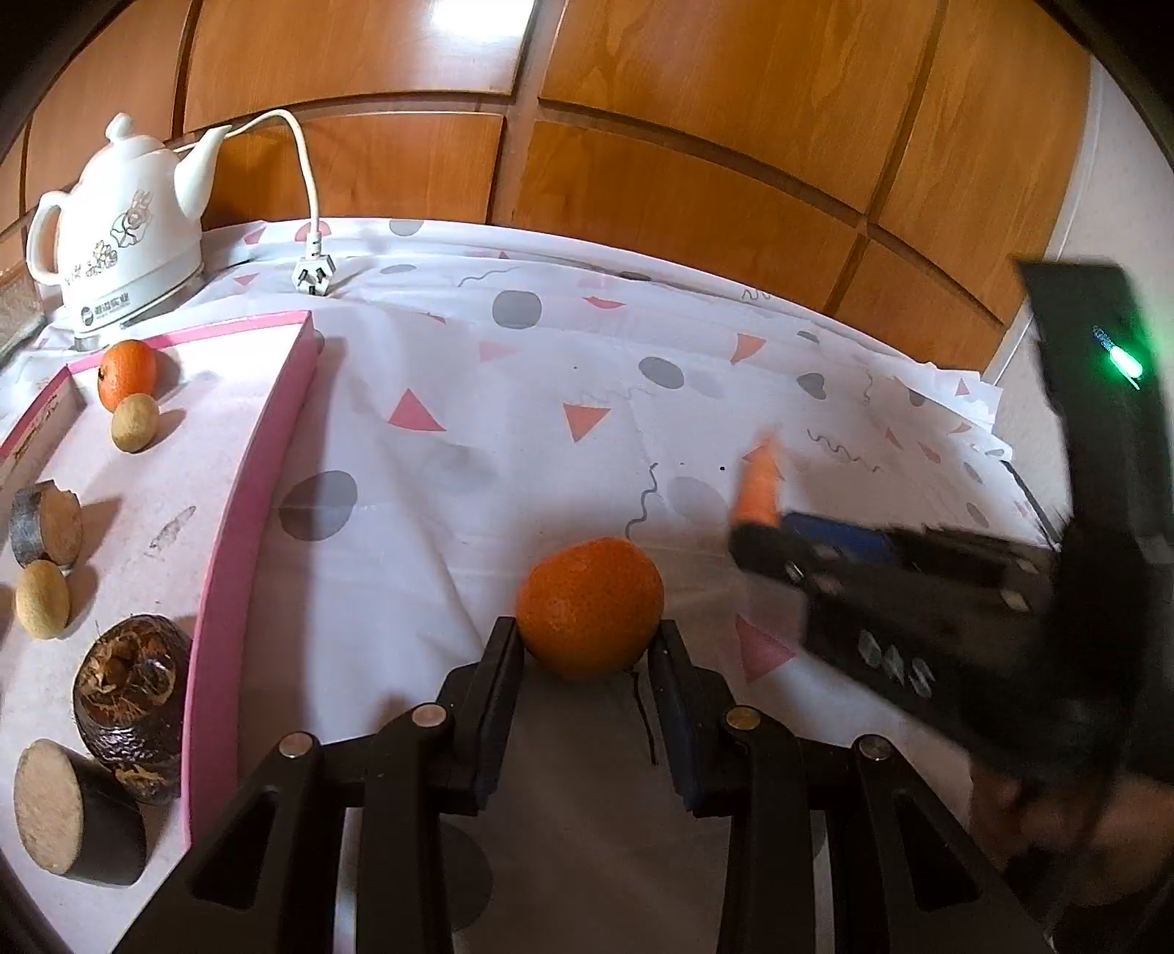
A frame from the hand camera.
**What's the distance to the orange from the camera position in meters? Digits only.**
0.10

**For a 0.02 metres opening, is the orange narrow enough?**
nope

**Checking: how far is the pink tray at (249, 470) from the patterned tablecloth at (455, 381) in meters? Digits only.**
0.12

